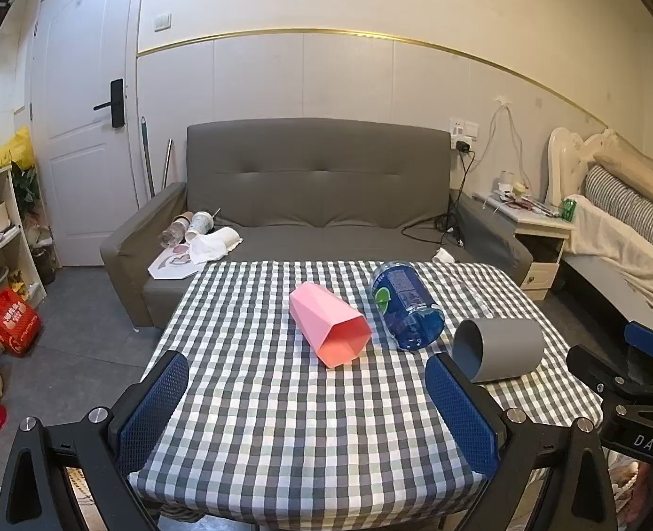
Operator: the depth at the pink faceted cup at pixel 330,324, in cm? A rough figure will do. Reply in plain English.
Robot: Relative to the camera, the pink faceted cup at pixel 330,324 sits at a depth of 28 cm.
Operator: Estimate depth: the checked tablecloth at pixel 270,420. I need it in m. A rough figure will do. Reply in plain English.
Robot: The camera is separated from the checked tablecloth at pixel 270,420 by 0.23 m.
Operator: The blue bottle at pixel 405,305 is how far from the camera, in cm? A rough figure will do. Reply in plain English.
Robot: From where the picture was taken, the blue bottle at pixel 405,305 is about 31 cm away.
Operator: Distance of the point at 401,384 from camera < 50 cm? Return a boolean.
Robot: true
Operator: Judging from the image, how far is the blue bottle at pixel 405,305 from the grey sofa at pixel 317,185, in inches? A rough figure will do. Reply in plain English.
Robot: The real-world distance between the blue bottle at pixel 405,305 and the grey sofa at pixel 317,185 is approximately 37 in.
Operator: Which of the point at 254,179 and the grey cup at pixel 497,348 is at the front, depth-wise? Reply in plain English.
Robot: Checking the point at 254,179 against the grey cup at pixel 497,348, the one with less depth is the grey cup at pixel 497,348.
